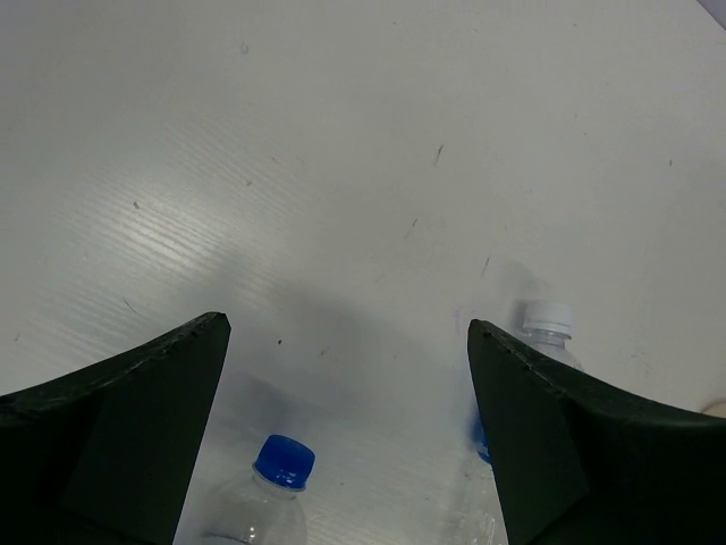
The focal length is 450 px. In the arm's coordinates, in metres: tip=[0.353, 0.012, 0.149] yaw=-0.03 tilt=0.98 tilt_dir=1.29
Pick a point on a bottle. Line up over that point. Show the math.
Bottle: pixel (258, 510)
Spot straight below the gripper: (280, 313)
Offset right in the image ≈ -0.010 m
Offset up in the image ≈ -0.118 m
Image right, in the arm's axes = (cos(yaw), sin(yaw)) = (cos(-0.03), sin(-0.03)) = (1.000, -0.030)
Image up, in the arm's axes = (-sin(yaw), cos(yaw)) = (0.030, 1.000)
Move = offset right * image right + offset up * image up = -0.010 * (1.000, -0.030) + (-0.118) * (0.030, 1.000) = (-0.014, -0.118) m
Target = tip + move = (0.353, 0.012) + (-0.014, -0.118) = (0.339, -0.106) m
Distance to move = sqrt((-0.014)^2 + (-0.118)^2) = 0.119 m
Already lined up (within 0.02 m)? 0.119 >= 0.02, so no
